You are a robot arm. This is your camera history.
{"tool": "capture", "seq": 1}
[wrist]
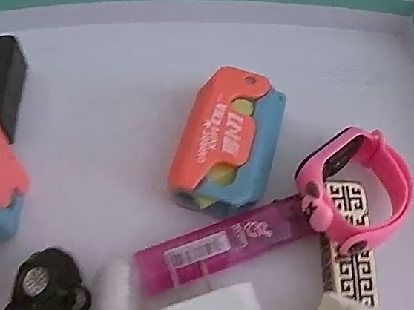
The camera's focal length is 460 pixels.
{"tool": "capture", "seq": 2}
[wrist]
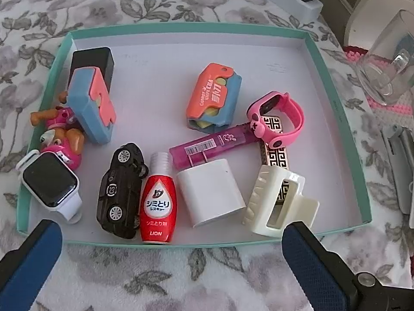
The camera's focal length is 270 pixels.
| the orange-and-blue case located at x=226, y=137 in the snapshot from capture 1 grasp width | 4.2 cm |
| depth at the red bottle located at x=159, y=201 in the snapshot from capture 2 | 19.7 cm |
